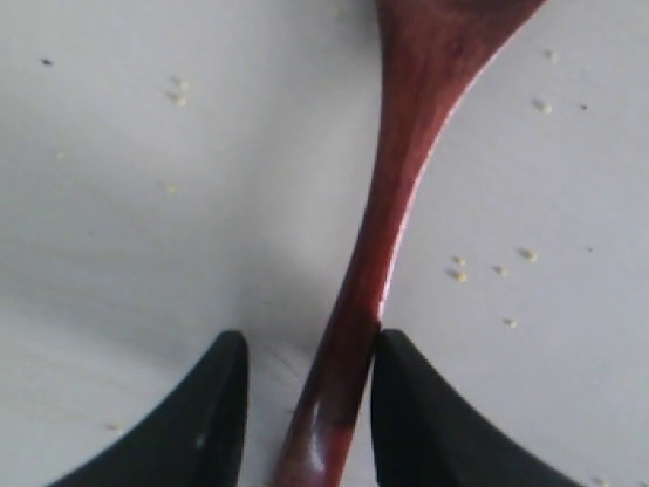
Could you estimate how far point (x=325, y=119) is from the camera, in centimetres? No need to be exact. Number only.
12
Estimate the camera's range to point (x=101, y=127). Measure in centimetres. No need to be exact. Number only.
12
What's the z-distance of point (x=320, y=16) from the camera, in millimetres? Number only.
110
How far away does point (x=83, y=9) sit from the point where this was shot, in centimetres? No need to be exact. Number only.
11
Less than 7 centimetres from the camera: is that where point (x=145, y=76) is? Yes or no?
no
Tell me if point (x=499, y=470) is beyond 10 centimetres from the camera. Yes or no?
no
